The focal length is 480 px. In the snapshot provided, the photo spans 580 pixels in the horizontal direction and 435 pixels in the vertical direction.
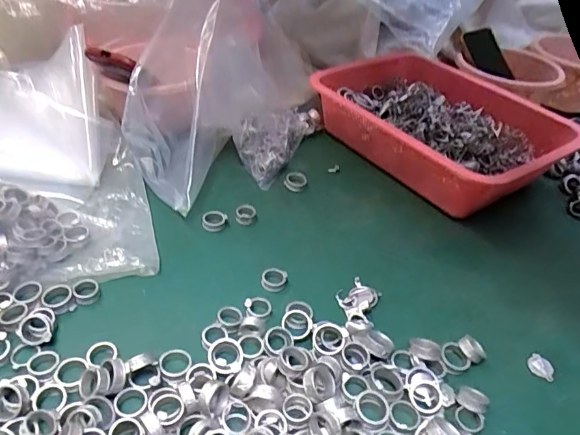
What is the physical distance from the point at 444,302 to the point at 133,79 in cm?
38.3

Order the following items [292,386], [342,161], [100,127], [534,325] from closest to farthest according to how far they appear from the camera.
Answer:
[292,386] < [534,325] < [100,127] < [342,161]

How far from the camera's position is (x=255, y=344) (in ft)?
1.330

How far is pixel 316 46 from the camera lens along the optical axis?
29.53 inches

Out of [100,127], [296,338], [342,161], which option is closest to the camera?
[296,338]

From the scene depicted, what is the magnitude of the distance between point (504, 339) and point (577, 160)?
1.157ft

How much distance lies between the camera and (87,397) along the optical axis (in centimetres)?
34.1

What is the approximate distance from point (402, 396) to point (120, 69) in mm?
464

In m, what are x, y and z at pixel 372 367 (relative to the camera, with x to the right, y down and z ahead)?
(0.064, 0.118, 0.385)

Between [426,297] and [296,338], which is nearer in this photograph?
[296,338]

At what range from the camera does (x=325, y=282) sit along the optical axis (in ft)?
1.549

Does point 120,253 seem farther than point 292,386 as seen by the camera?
Yes

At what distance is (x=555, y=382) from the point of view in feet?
1.370

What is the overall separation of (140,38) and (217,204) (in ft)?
0.915

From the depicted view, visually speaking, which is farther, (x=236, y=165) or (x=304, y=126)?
(x=304, y=126)

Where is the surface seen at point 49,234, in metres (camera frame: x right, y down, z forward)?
(-0.234, 0.017, 0.455)

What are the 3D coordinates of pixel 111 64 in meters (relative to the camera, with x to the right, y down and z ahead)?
(-0.210, -0.180, 0.556)

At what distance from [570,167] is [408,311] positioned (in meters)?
0.368

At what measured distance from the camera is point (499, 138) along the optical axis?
2.007ft

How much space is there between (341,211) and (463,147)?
0.585 ft

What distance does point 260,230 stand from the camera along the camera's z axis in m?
0.521

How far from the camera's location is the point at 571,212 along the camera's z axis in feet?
1.998

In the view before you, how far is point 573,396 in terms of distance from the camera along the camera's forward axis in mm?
410
